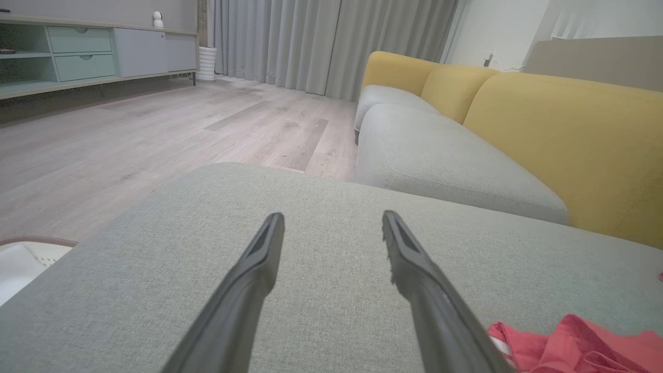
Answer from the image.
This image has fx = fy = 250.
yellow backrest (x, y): x=570, y=129
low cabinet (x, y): x=77, y=57
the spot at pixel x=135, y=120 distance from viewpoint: 1.5 m
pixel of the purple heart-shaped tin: Not in this picture
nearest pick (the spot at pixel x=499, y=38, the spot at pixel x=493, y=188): The spot at pixel x=493, y=188
